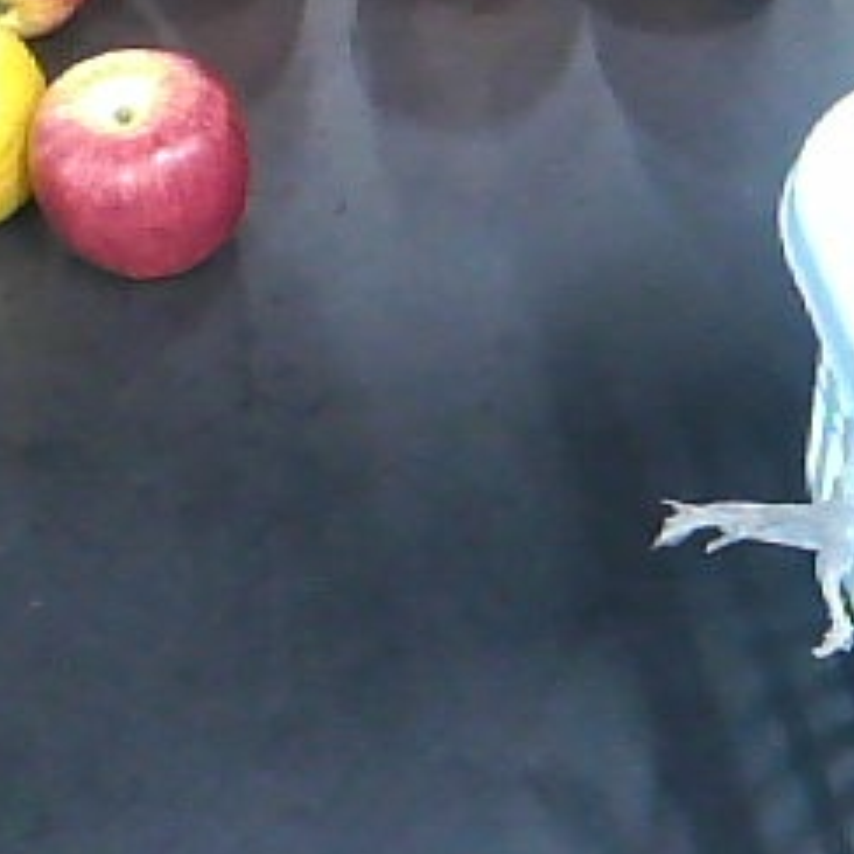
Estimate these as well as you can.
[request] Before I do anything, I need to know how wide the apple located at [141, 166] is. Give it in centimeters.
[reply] 7.4 centimeters.
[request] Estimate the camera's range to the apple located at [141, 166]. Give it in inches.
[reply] 23.0 inches.
